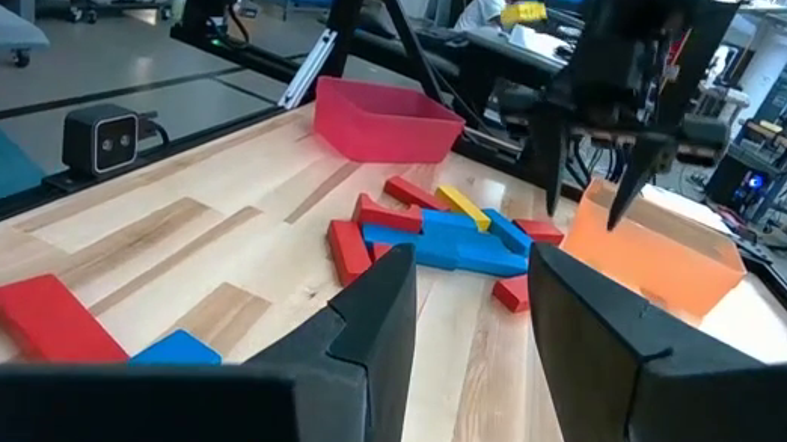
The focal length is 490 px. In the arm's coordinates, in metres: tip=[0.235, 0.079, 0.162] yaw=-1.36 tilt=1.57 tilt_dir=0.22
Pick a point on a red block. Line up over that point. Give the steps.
Red block: at (59, 335)
Spot straight below the gripper: below the image
Error right in the image ≈ -0.151 m
Error up in the image ≈ 0.101 m
Image right, in the arm's axes = (cos(yaw), sin(yaw)) = (cos(-1.36), sin(-1.36)) = (0.209, -0.978)
Image up, in the arm's axes = (-sin(yaw), cos(yaw)) = (0.978, 0.209)
Move = error right × image right + error up × image up = -0.151 × (0.209, -0.978) + 0.101 × (0.978, 0.209) = (0.067, 0.169) m
Goal = tip + move = (0.235, 0.079) + (0.067, 0.169) = (0.302, 0.248) m
Distance to move = √(0.067² + 0.169²) = 0.182 m
Lined up already (within 0.02 m)? 0.182 ≥ 0.02, so no
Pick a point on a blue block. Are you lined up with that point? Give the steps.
Blue block: at (177, 350)
Spot straight below the gripper: below the image
Error right in the image ≈ -0.095 m
Error up in the image ≈ 0.102 m
Image right, in the arm's axes = (cos(yaw), sin(yaw)) = (cos(-1.36), sin(-1.36)) = (0.209, -0.978)
Image up, in the arm's axes = (-sin(yaw), cos(yaw)) = (0.978, 0.209)
Move = error right × image right + error up × image up = -0.095 × (0.209, -0.978) + 0.102 × (0.978, 0.209) = (0.080, 0.114) m
Goal = tip + move = (0.235, 0.079) + (0.080, 0.114) = (0.315, 0.193) m
Distance to move = √(0.080² + 0.114²) = 0.139 m
Lined up (within 0.02 m)? 0.139 ≥ 0.02, so no
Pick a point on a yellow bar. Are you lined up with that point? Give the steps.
Yellow bar: at (457, 202)
Spot straight below the gripper: below the image
Error right in the image ≈ 0.073 m
Error up in the image ≈ 0.417 m
Image right, in the arm's axes = (cos(yaw), sin(yaw)) = (cos(-1.36), sin(-1.36)) = (0.209, -0.978)
Image up, in the arm's axes = (-sin(yaw), cos(yaw)) = (0.978, 0.209)
Move = error right × image right + error up × image up = 0.073 × (0.209, -0.978) + 0.417 × (0.978, 0.209) = (0.423, 0.016) m
Goal = tip + move = (0.235, 0.079) + (0.423, 0.016) = (0.658, 0.095) m
Distance to move = √(0.423² + 0.016²) = 0.423 m
Lined up (within 0.02 m)? 0.423 ≥ 0.02, so no
